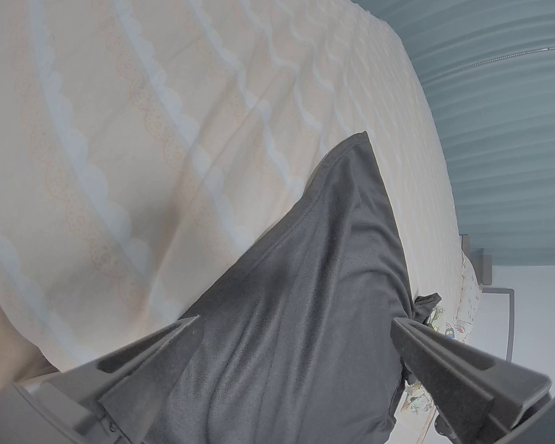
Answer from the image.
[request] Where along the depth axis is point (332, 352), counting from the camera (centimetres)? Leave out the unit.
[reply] 21.8
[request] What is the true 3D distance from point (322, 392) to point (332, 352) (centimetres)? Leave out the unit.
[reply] 5.7
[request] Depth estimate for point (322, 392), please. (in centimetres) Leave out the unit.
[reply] 20.5
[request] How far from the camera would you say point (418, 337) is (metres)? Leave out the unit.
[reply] 0.064
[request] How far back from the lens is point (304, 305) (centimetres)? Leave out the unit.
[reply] 19.4
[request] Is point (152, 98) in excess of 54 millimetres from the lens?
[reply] yep
